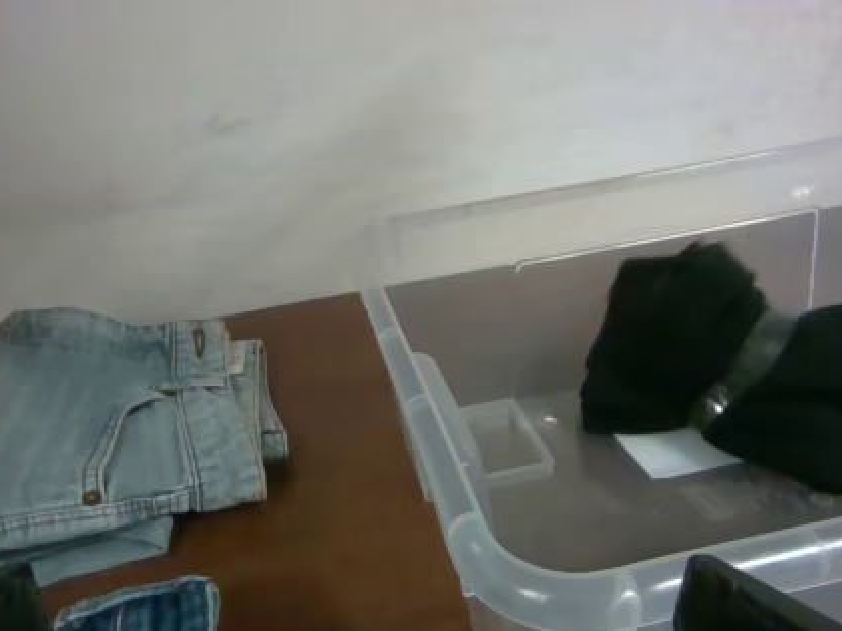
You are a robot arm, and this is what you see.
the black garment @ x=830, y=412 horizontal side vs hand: right
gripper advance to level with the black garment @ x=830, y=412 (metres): 0.20
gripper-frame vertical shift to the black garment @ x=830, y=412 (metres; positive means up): -0.09
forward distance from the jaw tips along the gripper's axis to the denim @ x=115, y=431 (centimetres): 26
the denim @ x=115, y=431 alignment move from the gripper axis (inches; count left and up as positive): (+6, -5)
